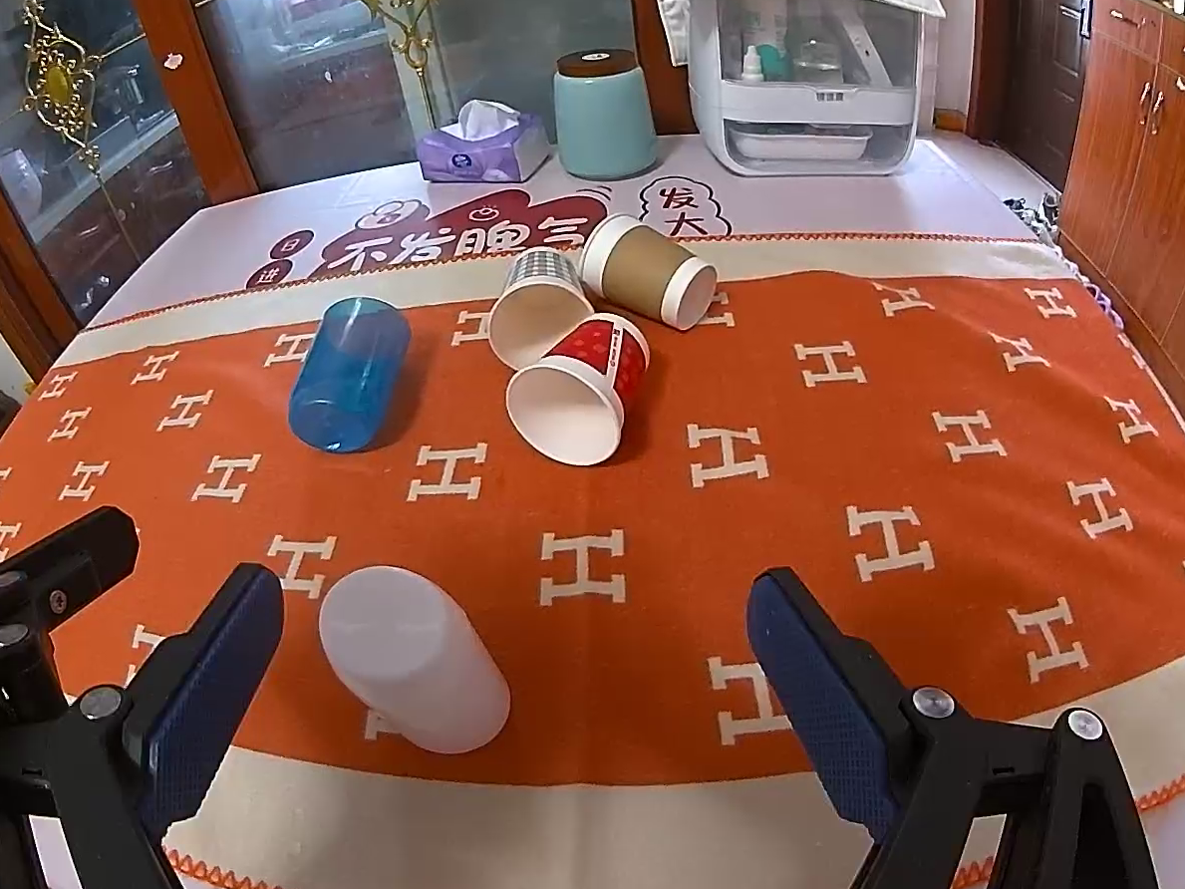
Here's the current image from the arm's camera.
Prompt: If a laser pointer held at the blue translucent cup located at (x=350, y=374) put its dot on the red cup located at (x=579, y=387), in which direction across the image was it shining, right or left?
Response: Right.

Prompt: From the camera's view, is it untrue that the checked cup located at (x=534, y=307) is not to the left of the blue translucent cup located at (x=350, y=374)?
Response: No.

